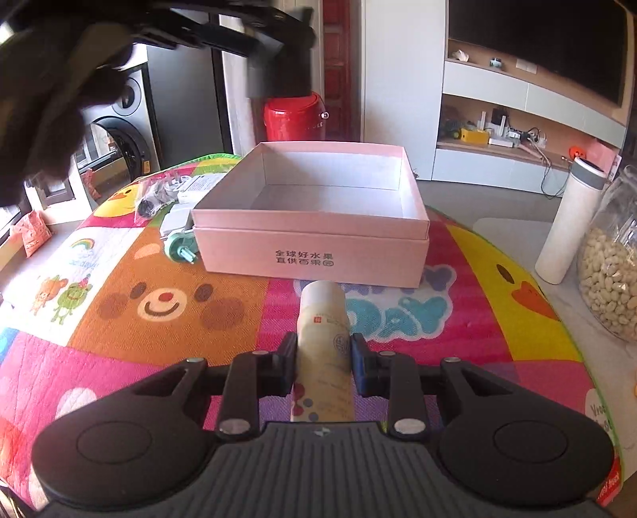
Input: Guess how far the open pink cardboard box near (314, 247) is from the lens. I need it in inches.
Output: 9.6 inches
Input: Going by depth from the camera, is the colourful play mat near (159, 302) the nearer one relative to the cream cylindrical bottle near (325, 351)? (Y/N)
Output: N
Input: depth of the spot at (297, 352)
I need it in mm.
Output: 116 millimetres
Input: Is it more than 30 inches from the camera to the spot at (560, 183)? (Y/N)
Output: Y
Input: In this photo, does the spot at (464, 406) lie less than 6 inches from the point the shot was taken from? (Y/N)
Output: Y
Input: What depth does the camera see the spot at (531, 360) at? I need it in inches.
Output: 7.5 inches
